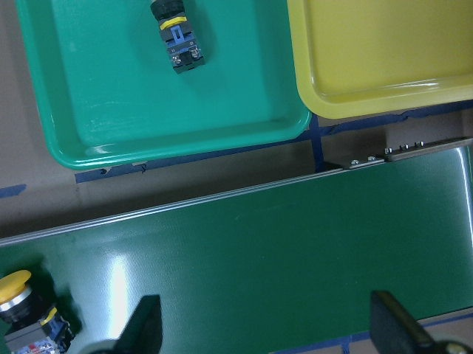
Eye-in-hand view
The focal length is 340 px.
Input: What advance is still needed to bring the fingertips level with the yellow button at pixel (12, 284)?
A) 44 mm
B) 108 mm
C) 69 mm
Output: B
Input: Is the yellow button at pixel (12, 284) sitting left or right of the fingertips?
A) right
B) left
Output: B
